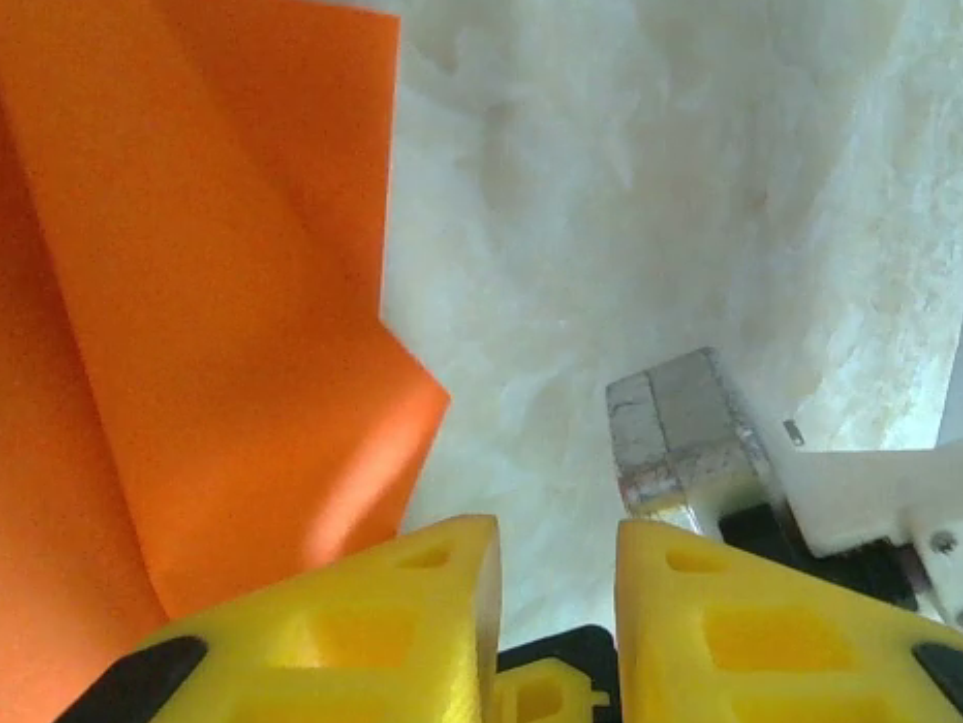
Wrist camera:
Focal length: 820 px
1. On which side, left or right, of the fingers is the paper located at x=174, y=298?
left
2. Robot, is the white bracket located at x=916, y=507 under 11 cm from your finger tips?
yep
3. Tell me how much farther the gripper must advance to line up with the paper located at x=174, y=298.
The paper located at x=174, y=298: 3.4 cm.
